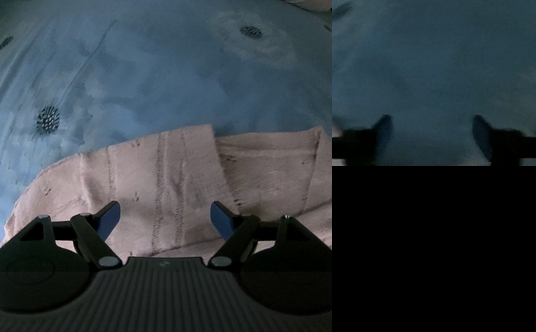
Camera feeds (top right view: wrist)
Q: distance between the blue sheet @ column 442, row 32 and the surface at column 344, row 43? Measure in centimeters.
It's about 15.3 cm.
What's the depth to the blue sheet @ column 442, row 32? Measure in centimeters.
Around 28.7 cm.
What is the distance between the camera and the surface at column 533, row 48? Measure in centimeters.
About 24.7 cm from the camera.
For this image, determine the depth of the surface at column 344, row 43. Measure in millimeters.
Close to 316 mm.
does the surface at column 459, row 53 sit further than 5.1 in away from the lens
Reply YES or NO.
YES
